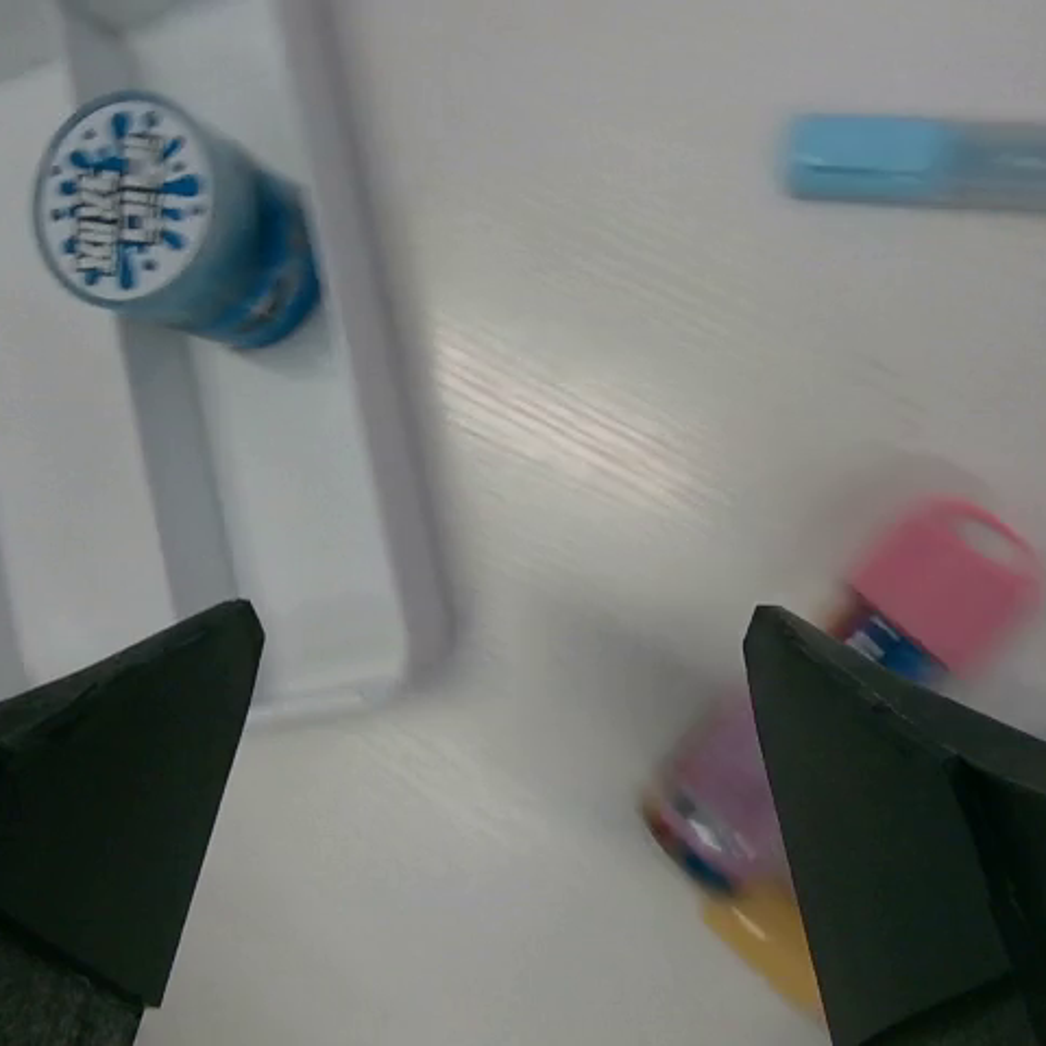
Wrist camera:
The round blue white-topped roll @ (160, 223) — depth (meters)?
0.243

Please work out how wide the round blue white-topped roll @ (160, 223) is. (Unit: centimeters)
5.9

